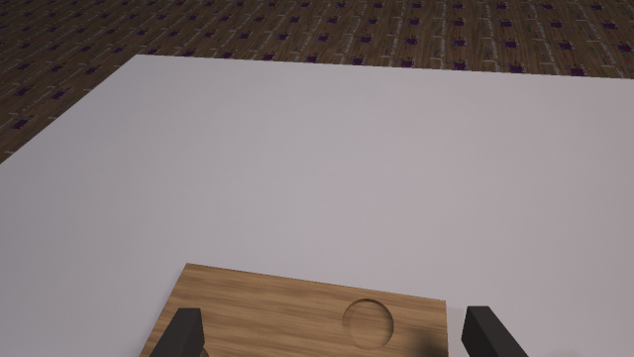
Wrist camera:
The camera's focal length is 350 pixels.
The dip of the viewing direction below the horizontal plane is 46°.
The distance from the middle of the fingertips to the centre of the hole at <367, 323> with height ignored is 2 cm.
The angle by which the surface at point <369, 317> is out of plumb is 90°.
